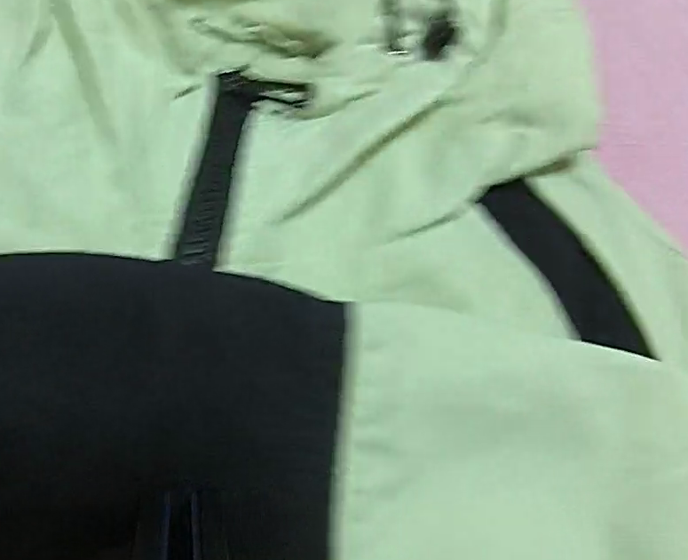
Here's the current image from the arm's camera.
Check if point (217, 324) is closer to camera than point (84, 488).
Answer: no
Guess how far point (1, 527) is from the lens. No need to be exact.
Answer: 89 mm
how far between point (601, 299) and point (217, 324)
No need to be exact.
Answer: 151 mm
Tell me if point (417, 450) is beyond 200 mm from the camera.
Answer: no
